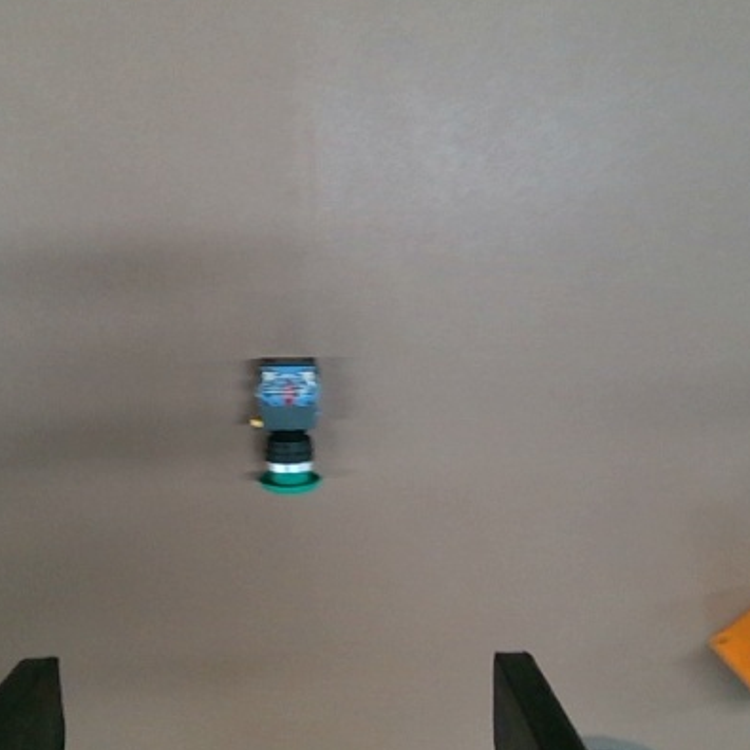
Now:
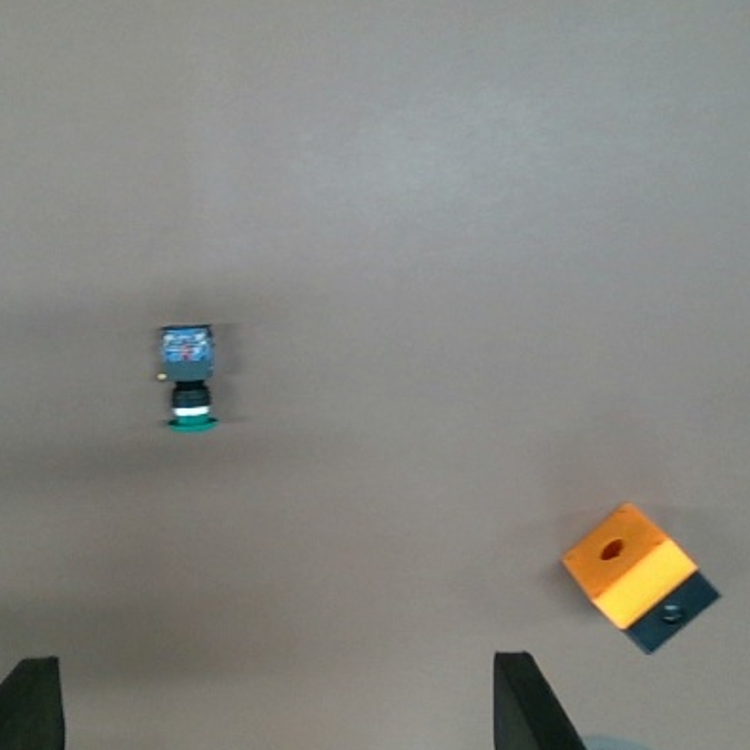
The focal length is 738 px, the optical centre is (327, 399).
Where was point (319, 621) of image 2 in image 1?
[420, 707]
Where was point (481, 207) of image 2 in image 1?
[658, 225]
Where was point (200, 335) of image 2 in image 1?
[307, 373]
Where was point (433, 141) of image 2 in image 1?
[608, 141]
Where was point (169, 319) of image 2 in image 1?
[267, 349]
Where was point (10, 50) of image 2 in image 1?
[78, 2]
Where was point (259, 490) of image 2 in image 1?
[360, 557]
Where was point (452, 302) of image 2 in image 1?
[612, 340]
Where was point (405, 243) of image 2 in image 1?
[561, 267]
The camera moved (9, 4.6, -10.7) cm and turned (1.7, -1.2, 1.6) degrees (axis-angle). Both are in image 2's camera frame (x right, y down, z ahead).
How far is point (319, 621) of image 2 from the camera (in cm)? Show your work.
Match in image 1: (420, 707)
Lens distortion: small
Corrected for the turn = (420, 707) rotated by (-1.7, 1.2, -1.6) degrees = (446, 731)
Shift in x = 446 - 319 = 127 px
Pixels from centre = 446 - 327 = 119 px
Depth = (focal length * move right - pixels from centre * move ahead) / shift = (738 * 9 - 119 * (-10.7)) / 127 = (6642 - (-1273.3)) / 127 = 7915.3 / 127 = 62.3 cm
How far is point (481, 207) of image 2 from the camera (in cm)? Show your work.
Match in image 1: (658, 225)
Lens distortion: small
Corrected for the turn = (658, 225) rotated by (-1.7, 1.2, -1.6) degrees = (670, 237)
Shift in x = 670 - 481 = 189 px
Pixels from centre = 670 - 327 = 343 px
Depth = (focal length * move right - pixels from centre * move ahead) / shift = (738 * 9 - 343 * (-10.7)) / 189 = (6642 - (-3670.1)) / 189 = 10312.1 / 189 = 54.6 cm
